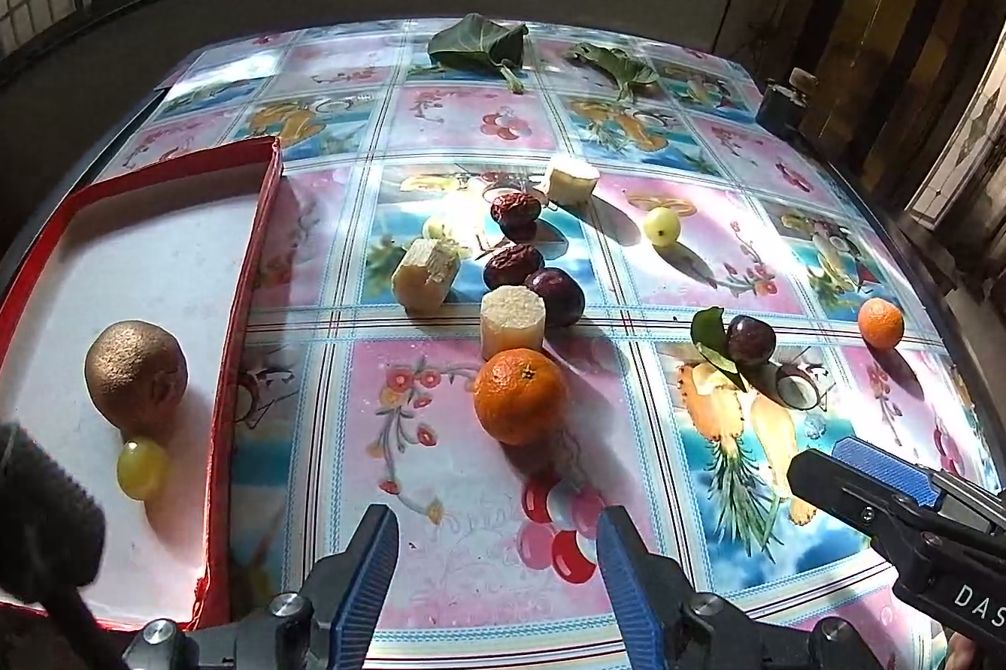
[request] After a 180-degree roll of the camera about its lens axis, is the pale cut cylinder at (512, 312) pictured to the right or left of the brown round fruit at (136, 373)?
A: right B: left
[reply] B
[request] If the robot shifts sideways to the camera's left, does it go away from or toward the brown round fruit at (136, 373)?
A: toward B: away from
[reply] A
